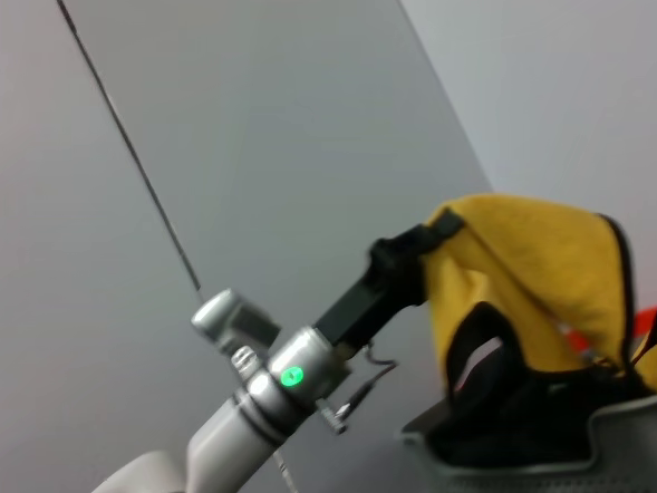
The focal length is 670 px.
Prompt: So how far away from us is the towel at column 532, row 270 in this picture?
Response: Looking through the camera, the towel at column 532, row 270 is about 48.7 cm away.

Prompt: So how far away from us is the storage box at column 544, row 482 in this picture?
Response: Looking through the camera, the storage box at column 544, row 482 is about 52.5 cm away.

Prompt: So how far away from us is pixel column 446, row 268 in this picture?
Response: Looking through the camera, pixel column 446, row 268 is about 49.5 cm away.

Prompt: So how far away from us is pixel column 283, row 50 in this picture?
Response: Looking through the camera, pixel column 283, row 50 is about 88.4 cm away.

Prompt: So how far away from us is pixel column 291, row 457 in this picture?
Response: Looking through the camera, pixel column 291, row 457 is about 79.6 cm away.

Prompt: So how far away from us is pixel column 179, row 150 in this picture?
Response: Looking through the camera, pixel column 179, row 150 is about 83.7 cm away.

